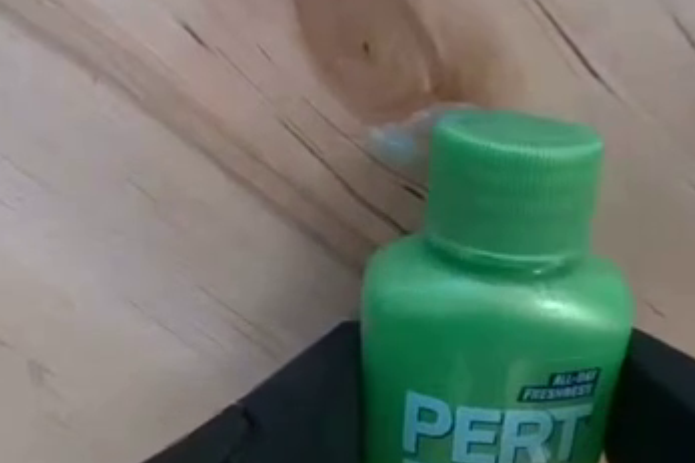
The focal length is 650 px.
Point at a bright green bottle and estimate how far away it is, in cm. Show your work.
Location: (499, 309)
Endpoints: (363, 348), (621, 359)
Size in the image = √((621 − 363)² + (359 − 348)²) = 258 px
True size ≈ 3.4 cm
Distance = focal length × true size / size in the image = 650 × 3.4 / 258 = 8.6 cm
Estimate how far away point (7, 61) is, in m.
0.093
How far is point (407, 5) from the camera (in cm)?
9.0
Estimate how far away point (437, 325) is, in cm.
8.1
